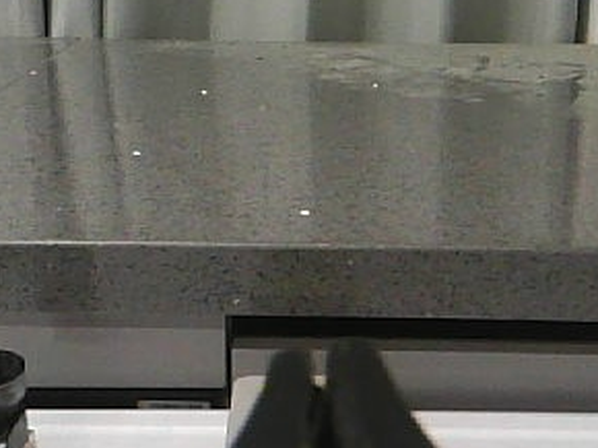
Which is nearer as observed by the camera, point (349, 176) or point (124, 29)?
point (349, 176)

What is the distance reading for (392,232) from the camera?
0.545m

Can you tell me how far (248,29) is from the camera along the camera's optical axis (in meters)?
1.125

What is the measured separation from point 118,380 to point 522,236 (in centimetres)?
23.2

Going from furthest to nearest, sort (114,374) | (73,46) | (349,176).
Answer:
(73,46) > (349,176) > (114,374)

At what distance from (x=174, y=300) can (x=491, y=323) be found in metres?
0.171

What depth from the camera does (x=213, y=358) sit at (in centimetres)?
55.8

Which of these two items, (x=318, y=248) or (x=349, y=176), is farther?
(x=349, y=176)

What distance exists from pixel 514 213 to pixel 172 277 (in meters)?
0.197

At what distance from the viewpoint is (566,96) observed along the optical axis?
866mm

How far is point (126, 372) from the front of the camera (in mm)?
561

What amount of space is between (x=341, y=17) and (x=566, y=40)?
0.257 m

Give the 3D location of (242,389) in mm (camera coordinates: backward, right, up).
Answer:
(-543, -30, -86)

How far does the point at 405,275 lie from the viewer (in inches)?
20.70

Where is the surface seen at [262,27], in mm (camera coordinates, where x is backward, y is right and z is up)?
(-1119, -40, 218)

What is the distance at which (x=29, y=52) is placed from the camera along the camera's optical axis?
1.015 meters

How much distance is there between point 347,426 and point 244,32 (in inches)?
41.78

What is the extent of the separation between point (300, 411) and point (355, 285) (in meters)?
0.432

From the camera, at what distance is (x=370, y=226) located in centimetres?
55.1

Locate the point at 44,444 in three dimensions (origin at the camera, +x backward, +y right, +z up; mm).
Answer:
(-528, -128, -111)

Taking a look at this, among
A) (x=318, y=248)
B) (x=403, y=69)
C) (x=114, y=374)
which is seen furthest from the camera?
(x=403, y=69)

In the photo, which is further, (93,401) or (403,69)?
(403,69)

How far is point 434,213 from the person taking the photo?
57.1cm
